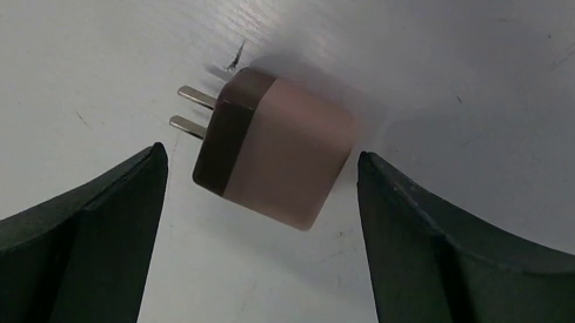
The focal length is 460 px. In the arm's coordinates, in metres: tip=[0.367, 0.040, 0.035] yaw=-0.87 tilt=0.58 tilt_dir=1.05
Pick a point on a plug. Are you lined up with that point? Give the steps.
Plug: at (279, 142)
Where the gripper would land: (261, 159)
Gap right in the picture: about 0.006 m
Gap up in the picture: about 0.008 m
Picture right, in the arm's axes = (cos(yaw), sin(yaw)) = (cos(-0.87), sin(-0.87)) = (0.645, -0.764)
Picture up, in the arm's axes = (-sin(yaw), cos(yaw)) = (0.764, 0.645)
Move = gap right * picture right + gap up * picture up = 0.006 * (0.645, -0.764) + 0.008 * (0.764, 0.645) = (0.010, 0.001) m
New position = tip + move = (0.367, 0.040) + (0.010, 0.001) = (0.377, 0.041) m
Length of the move = sqrt(0.010^2 + 0.001^2) = 0.010 m
Lined up (within 0.02 m)? 0.010 < 0.02, so yes
